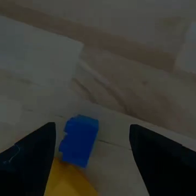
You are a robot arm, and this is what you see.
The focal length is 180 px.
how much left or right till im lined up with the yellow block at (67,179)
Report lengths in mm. It comes to 19 millimetres to the left.
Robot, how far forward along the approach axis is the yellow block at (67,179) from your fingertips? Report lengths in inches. Approx. 0.5 inches.
